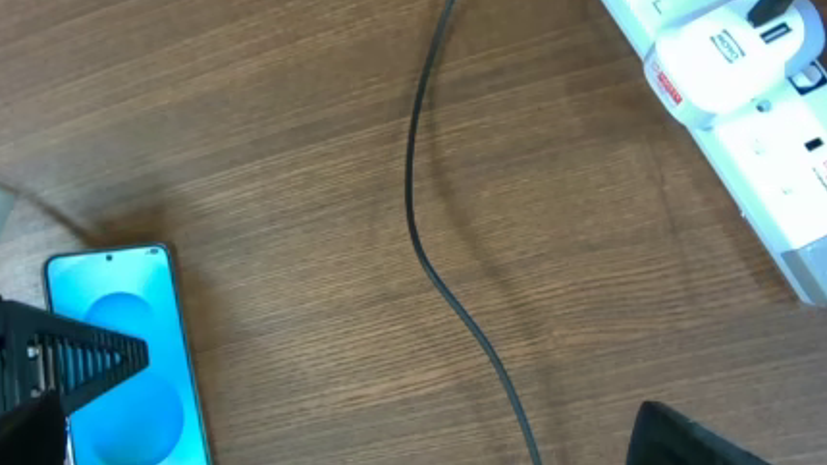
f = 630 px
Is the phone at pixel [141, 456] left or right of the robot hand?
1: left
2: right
1
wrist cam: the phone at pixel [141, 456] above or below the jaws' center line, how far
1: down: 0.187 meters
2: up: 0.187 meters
1
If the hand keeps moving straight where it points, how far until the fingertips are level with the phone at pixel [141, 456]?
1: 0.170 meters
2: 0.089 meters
1
